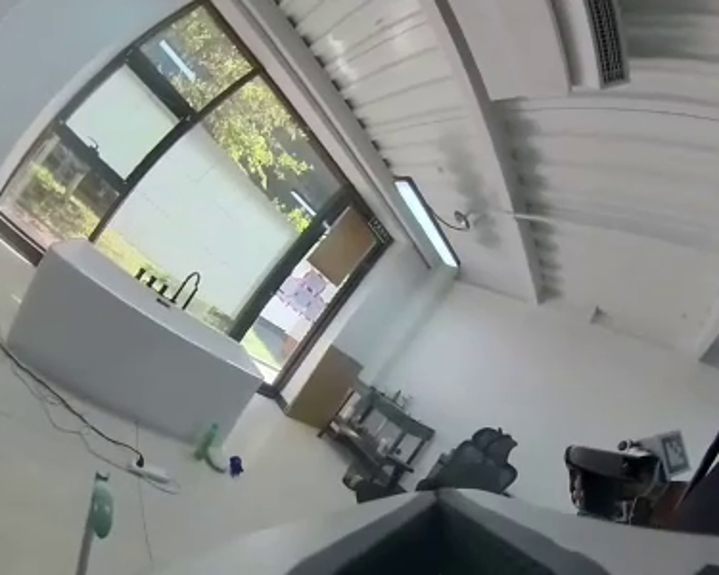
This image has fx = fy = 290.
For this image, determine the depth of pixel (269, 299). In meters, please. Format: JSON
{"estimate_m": 5.46}
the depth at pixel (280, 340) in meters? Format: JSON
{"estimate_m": 5.76}
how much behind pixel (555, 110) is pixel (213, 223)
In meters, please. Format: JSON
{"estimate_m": 2.43}
